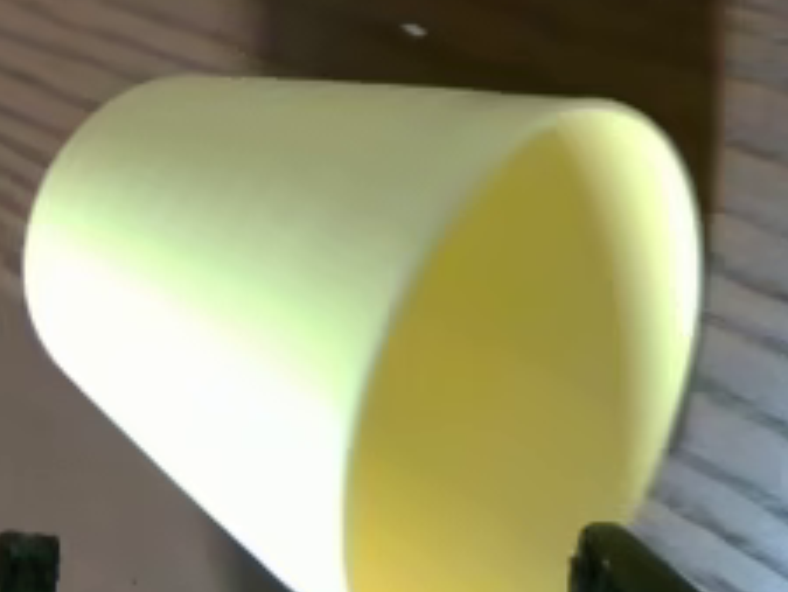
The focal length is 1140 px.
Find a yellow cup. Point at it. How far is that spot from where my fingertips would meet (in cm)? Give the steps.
Where the fingertips would meet: pixel (273, 587), depth ≈ 9.5 cm
Yellow cup: pixel (365, 274), depth ≈ 12.3 cm
Forward = object depth - fingertip depth = 12.3 - 9.5 = 2.8 cm
Right of the fingertips ≈ 1.0 cm
Down from the fingertips ≈ -2.4 cm
Straight-line distance = √(forward² + right² + down²) = √(2.8² + 1.0² + (-2.4)²) = 3.8 cm
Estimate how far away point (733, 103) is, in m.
0.162
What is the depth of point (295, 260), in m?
0.131
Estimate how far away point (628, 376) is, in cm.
16.9
